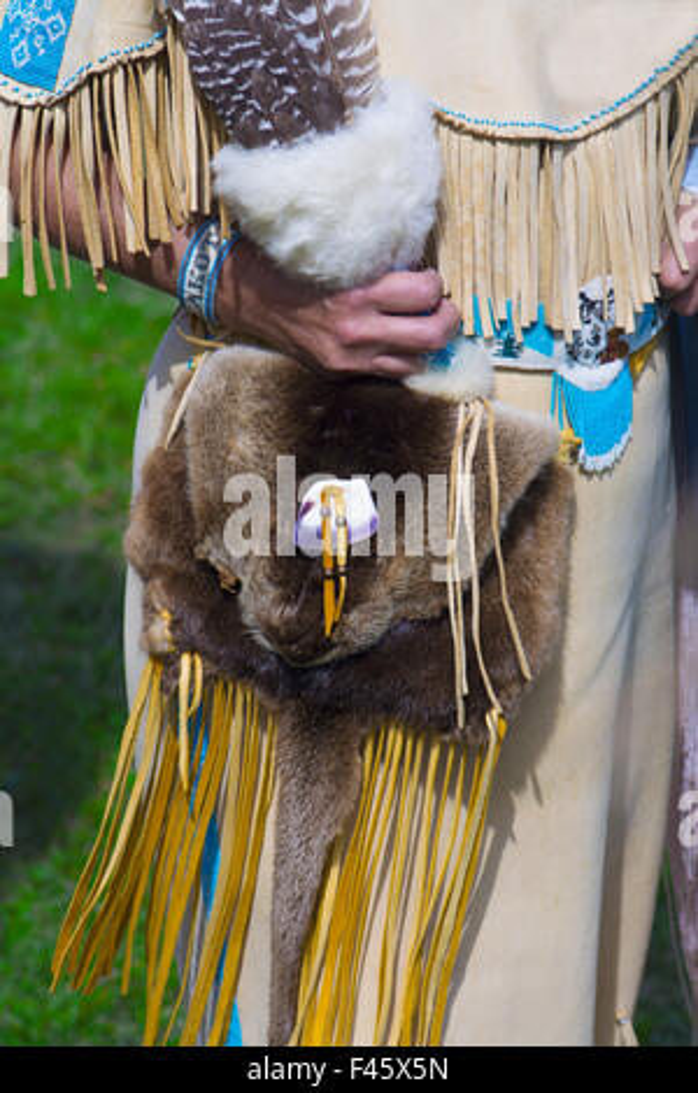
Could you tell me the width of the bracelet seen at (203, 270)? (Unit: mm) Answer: Something like 24 mm.
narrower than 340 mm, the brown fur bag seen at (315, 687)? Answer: yes
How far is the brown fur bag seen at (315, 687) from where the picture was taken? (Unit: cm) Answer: Roughly 133.8 cm.
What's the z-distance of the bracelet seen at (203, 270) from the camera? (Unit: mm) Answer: It's 1331 mm away.
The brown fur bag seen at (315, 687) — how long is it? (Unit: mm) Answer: 402 mm end to end.
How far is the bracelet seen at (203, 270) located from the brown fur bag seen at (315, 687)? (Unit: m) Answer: Looks like 0.255 m.
